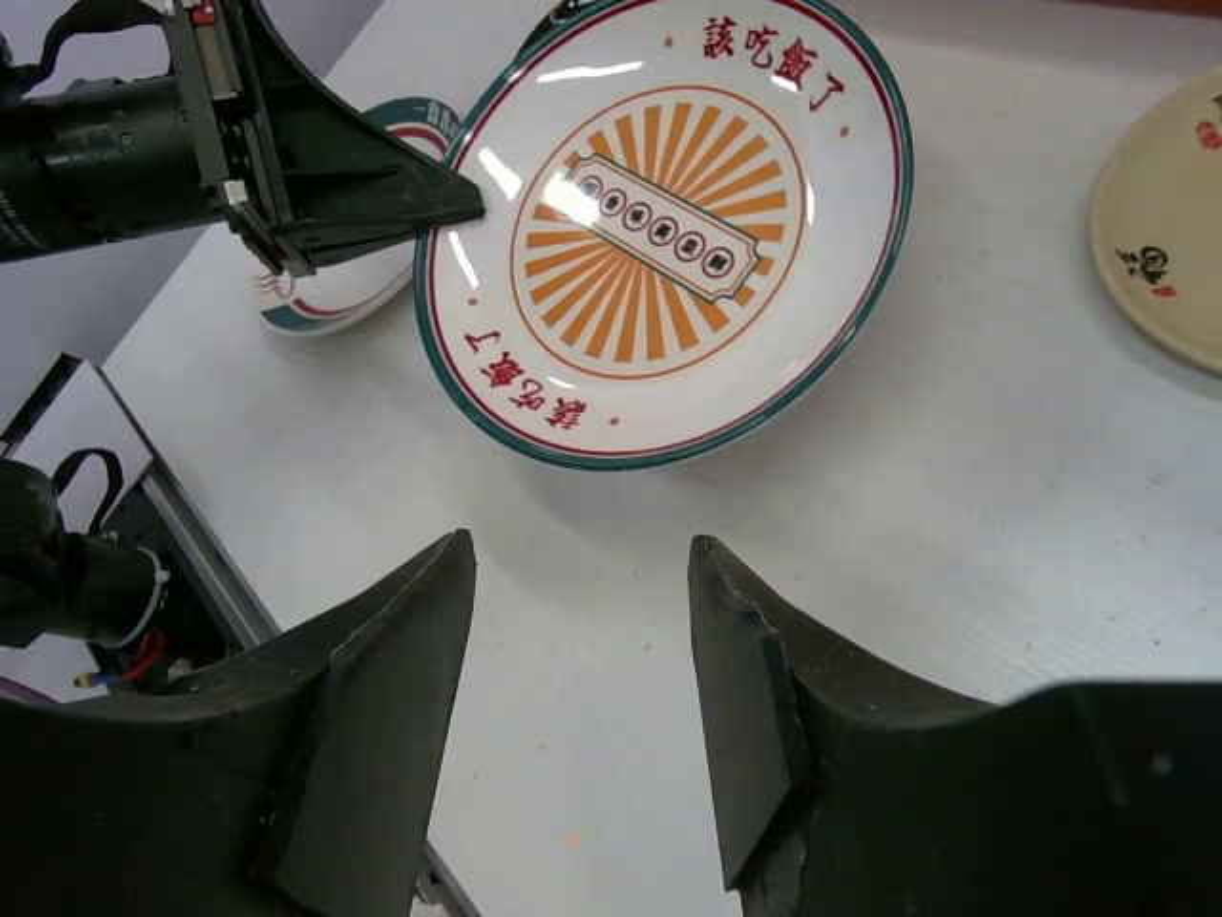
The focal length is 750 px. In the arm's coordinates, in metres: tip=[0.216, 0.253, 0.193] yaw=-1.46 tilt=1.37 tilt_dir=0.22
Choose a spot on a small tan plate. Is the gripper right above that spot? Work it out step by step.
Small tan plate: at (1156, 220)
Where the gripper would land: (800, 691)
Gap right in the picture: about 0.160 m
Gap up in the picture: about 0.166 m
Picture right, in the arm's axes = (cos(yaw), sin(yaw)) = (cos(-1.46), sin(-1.46)) = (0.111, -0.994)
Picture up, in the arm's axes = (-sin(yaw), cos(yaw)) = (0.994, 0.111)
Move = gap right * picture right + gap up * picture up = 0.160 * (0.111, -0.994) + 0.166 * (0.994, 0.111) = (0.183, -0.141) m
Target = tip + move = (0.216, 0.253) + (0.183, -0.141) = (0.399, 0.112) m
Distance to move = sqrt(0.183^2 + (-0.141)^2) = 0.231 m
Lined up (within 0.02 m)? 0.231 >= 0.02, so no
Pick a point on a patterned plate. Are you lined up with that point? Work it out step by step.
Patterned plate: at (684, 247)
Where the gripper would land: (800, 691)
Gap right in the picture: about -0.009 m
Gap up in the picture: about 0.160 m
Picture right, in the arm's axes = (cos(yaw), sin(yaw)) = (cos(-1.46), sin(-1.46)) = (0.111, -0.994)
Picture up, in the arm's axes = (-sin(yaw), cos(yaw)) = (0.994, 0.111)
Move = gap right * picture right + gap up * picture up = -0.009 * (0.111, -0.994) + 0.160 * (0.994, 0.111) = (0.158, 0.027) m
Target = tip + move = (0.216, 0.253) + (0.158, 0.027) = (0.374, 0.280) m
Distance to move = sqrt(0.158^2 + 0.027^2) = 0.160 m
Lined up (within 0.02 m)? 0.160 >= 0.02, so no
